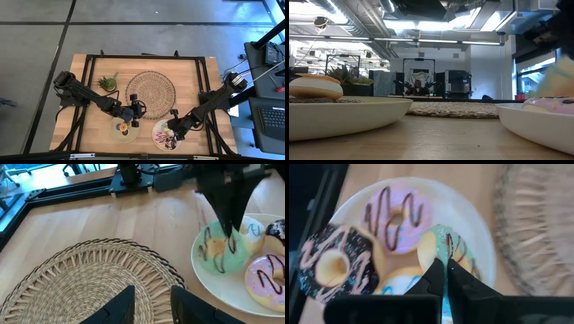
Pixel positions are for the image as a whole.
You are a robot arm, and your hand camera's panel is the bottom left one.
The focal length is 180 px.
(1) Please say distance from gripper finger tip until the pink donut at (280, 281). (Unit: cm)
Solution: 25.3
